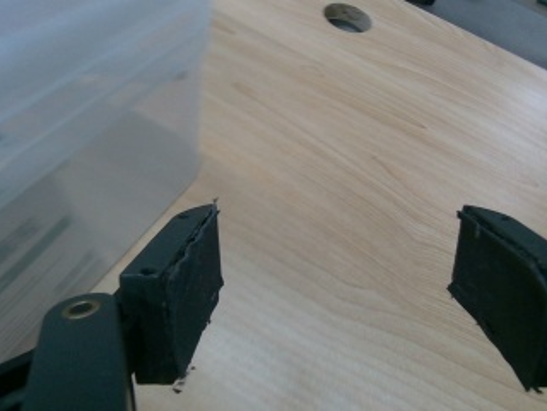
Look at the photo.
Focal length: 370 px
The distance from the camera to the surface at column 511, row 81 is 33.4 cm.
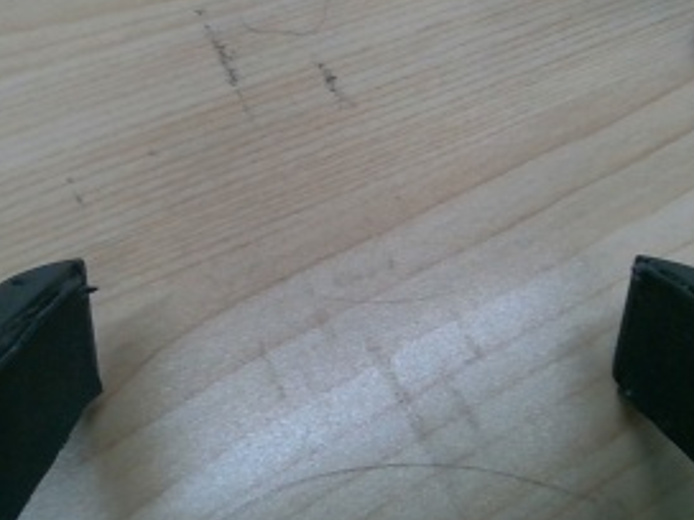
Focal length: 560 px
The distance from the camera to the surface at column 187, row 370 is 10.3 cm.
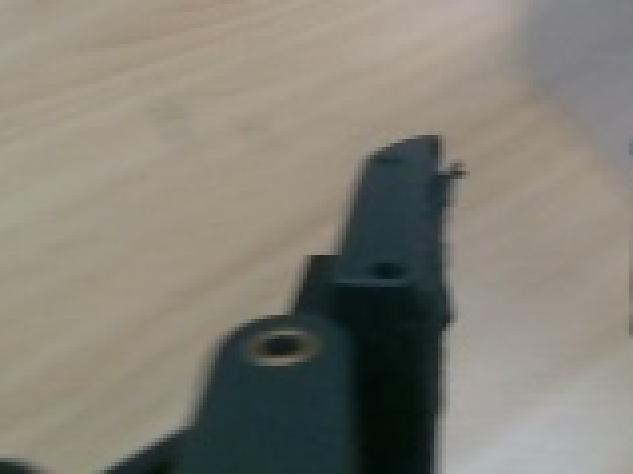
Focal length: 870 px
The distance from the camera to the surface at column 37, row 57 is 29.6 cm.
